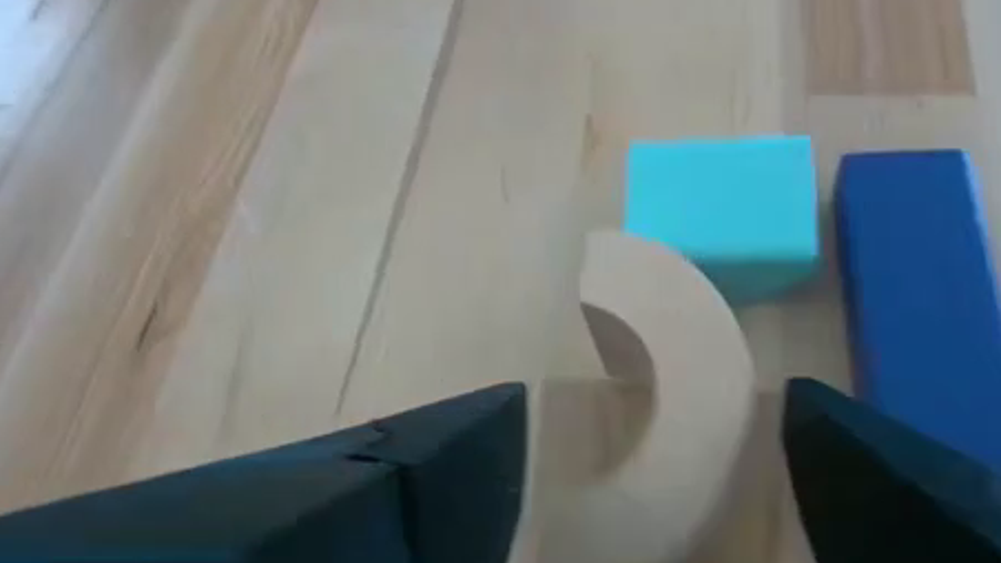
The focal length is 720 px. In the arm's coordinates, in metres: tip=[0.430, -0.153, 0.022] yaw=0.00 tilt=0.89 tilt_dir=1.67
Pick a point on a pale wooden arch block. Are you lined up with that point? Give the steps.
Pale wooden arch block: at (667, 404)
Spot straight below the gripper: (653, 414)
Gap right in the image ≈ 0.002 m
Gap up in the image ≈ 0.001 m
Image right, in the arm's axes = (cos(yaw), sin(yaw)) = (cos(0.00), sin(0.00)) = (1.000, 0.000)
Image up, in the arm's axes = (-sin(yaw), cos(yaw)) = (0.000, 1.000)
Move = gap right · image right + gap up · image up = 0.002 · (1.000, 0.000) + 0.001 · (0.000, 1.000) = (0.002, 0.001) m
Target = tip + move = (0.430, -0.153) + (0.002, 0.001) = (0.432, -0.152) m
Distance to move = √(0.002² + 0.001²) = 0.002 m
Lined up (within 0.02 m)? 0.002 < 0.02, so yes
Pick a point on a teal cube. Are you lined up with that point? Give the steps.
Teal cube: at (718, 213)
Spot straight below the gripper: (653, 414)
Gap right in the image ≈ 0.014 m
Gap up in the image ≈ 0.042 m
Image right, in the arm's axes = (cos(yaw), sin(yaw)) = (cos(0.00), sin(0.00)) = (1.000, 0.000)
Image up, in the arm's axes = (-sin(yaw), cos(yaw)) = (0.000, 1.000)
Move = gap right · image right + gap up · image up = 0.014 · (1.000, 0.000) + 0.042 · (0.000, 1.000) = (0.014, 0.042) m
Target = tip + move = (0.430, -0.153) + (0.014, 0.042) = (0.444, -0.111) m
Distance to move = √(0.014² + 0.042²) = 0.044 m
Lined up (within 0.02 m)? 0.044 ≥ 0.02, so no
